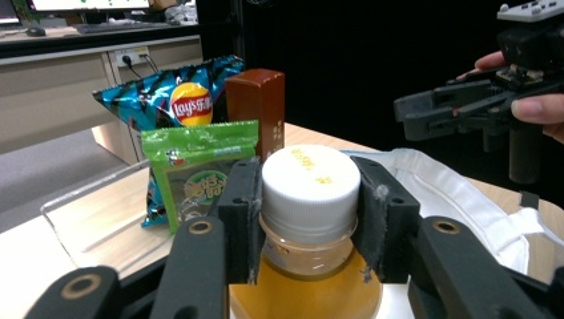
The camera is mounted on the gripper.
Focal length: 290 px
Input: At what distance from the camera does the spot at (x=43, y=270) appear? A rough figure will do. Write numbers in words.
Output: Thirty-three centimetres
Input: Identify the one closer to the camera: the spot at (x=16, y=189) or the spot at (x=331, y=299).
Output: The spot at (x=331, y=299)
Input: how far is the spot at (x=43, y=270) from the spot at (x=111, y=79) in real life
A rough figure will do. Write numbers in words.
Output: One hundred thirty centimetres
